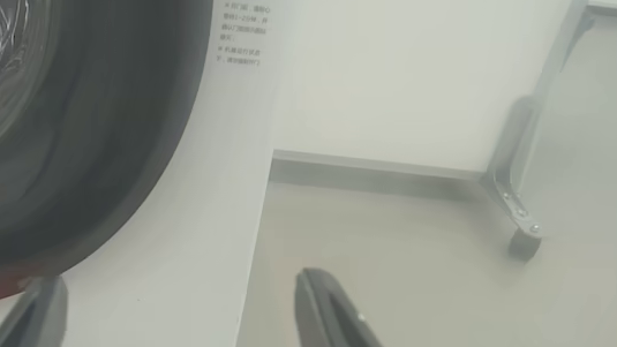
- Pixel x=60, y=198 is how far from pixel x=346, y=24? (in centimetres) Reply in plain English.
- I get 64.2 centimetres.
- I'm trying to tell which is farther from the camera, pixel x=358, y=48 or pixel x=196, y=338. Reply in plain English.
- That's pixel x=358, y=48.
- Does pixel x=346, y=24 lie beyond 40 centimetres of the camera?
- Yes
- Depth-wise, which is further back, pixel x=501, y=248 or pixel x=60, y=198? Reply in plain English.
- Pixel x=501, y=248 is the farther one.
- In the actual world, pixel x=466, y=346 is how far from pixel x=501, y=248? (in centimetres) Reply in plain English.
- ~24.9 centimetres
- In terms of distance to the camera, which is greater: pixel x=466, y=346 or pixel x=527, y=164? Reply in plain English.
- I'd go with pixel x=527, y=164.
